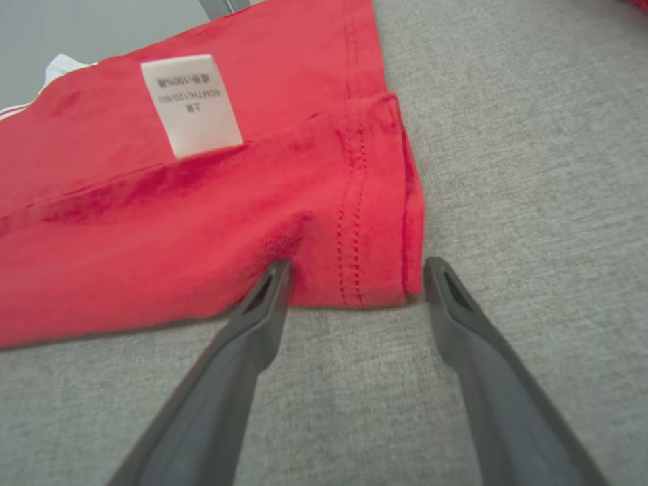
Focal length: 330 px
The spot at column 511, row 174 and the white care label at column 192, row 105 are 11.2 centimetres apart.
The camera sees the white care label at column 192, row 105 at a depth of 11.6 centimetres.
Looking at the spot at column 373, row 250 and the spot at column 113, row 88, the camera sits closer to the spot at column 373, row 250.
